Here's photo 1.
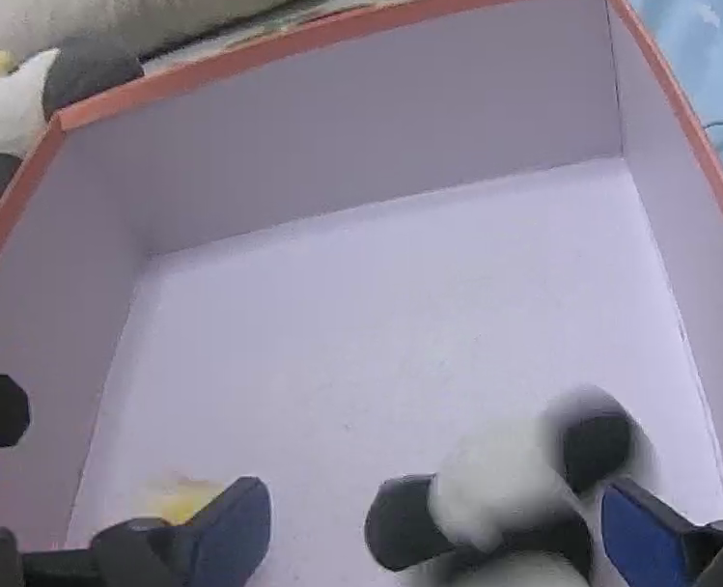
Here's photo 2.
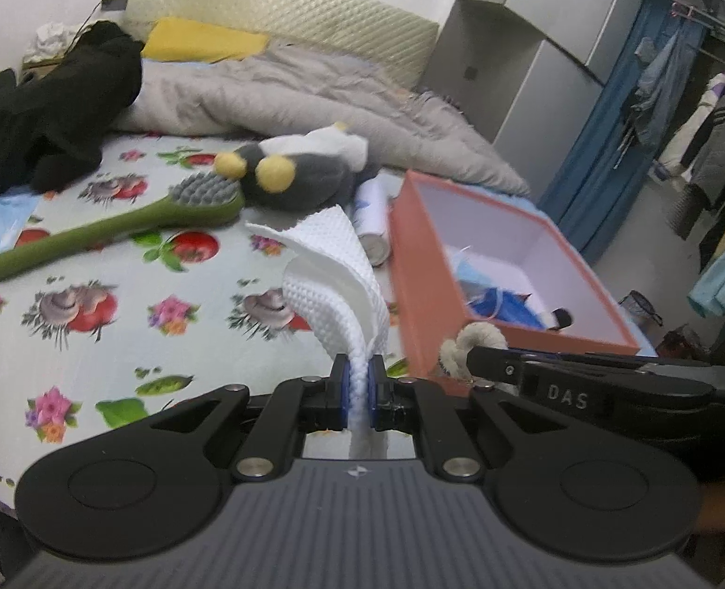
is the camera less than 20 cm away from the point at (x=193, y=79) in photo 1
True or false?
False
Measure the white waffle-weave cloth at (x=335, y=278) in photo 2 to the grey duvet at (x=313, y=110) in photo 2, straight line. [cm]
Approximately 69 cm.
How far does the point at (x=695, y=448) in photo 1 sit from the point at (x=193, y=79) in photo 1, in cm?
Around 30 cm, point to point.
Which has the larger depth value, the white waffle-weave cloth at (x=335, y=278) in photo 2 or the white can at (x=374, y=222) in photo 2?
I think the white can.
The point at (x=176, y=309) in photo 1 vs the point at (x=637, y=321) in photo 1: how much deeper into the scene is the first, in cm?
11 cm, approximately.
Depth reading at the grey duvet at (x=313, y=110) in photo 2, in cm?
72 cm from the camera.
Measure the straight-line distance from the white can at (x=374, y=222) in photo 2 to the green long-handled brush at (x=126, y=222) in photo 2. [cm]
Around 36 cm.
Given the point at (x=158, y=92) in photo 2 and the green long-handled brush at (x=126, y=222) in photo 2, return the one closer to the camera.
The green long-handled brush at (x=126, y=222) in photo 2 is closest.
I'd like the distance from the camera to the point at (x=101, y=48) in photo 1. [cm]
The depth is 50 cm.
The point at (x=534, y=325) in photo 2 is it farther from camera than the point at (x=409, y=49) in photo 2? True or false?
False
